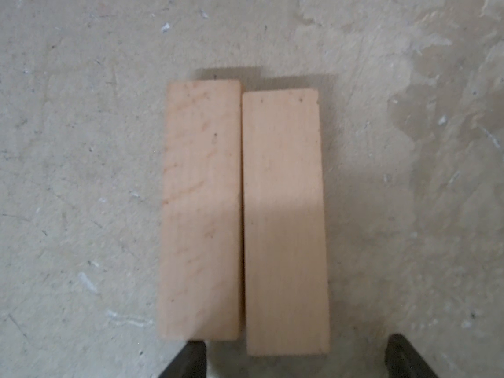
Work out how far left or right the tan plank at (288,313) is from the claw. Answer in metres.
left 0.001m

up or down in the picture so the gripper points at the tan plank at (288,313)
up

